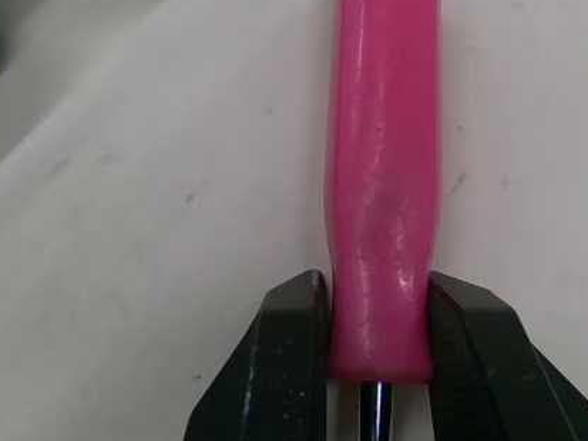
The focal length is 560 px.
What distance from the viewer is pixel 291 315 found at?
0.078 meters

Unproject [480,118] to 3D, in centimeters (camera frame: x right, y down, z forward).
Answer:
(3.8, -2.1, 11.3)

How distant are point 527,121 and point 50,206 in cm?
9.5

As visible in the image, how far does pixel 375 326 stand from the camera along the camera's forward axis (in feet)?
0.279

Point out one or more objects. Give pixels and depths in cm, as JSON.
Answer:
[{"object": "pink-handled screwdriver", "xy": [382, 127], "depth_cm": 9.5}]

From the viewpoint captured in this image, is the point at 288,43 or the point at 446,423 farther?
the point at 288,43

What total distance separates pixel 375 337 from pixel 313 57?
0.064m

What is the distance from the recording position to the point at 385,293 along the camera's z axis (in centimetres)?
8.7

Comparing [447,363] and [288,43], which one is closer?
[447,363]

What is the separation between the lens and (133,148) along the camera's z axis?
0.113 metres

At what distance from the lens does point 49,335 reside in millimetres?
101

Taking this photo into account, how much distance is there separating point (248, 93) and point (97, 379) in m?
0.062

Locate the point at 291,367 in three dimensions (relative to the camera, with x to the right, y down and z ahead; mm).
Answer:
(0, 18, 68)

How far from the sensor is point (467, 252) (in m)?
0.103

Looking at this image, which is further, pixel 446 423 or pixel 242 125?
pixel 242 125

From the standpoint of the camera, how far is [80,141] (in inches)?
4.44

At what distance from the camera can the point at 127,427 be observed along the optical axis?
0.313ft

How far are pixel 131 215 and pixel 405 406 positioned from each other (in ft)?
0.201
